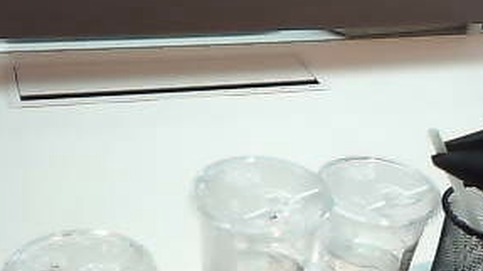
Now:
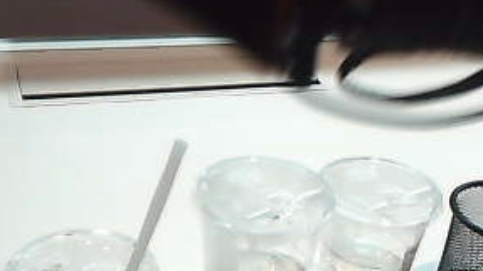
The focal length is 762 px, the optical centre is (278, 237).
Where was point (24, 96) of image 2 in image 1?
[22, 97]
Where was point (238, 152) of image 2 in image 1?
[236, 152]
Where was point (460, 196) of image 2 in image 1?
[451, 197]
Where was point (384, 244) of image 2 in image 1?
[383, 244]
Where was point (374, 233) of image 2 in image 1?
[373, 232]
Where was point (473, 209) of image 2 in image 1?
[465, 210]
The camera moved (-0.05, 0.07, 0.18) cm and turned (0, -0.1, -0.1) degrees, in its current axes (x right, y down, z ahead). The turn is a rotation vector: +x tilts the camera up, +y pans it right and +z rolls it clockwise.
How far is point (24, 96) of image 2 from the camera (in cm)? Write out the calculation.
In image 1: (22, 97)
Lens distortion: small
Without the rotation = (22, 97) rotated by (0, 0.1, 0.1) degrees = (24, 97)
Shift in y = 97 - 96 = 1 px, too small to triangulate
Depth by eye ~ 89.7 cm
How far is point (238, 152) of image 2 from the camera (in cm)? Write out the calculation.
In image 1: (236, 152)
Lens distortion: small
Without the rotation = (236, 152) rotated by (0, 0.1, 0.1) degrees = (237, 152)
Shift in x = 237 - 238 = -1 px, too small to triangulate
Depth by eye ~ 84.3 cm
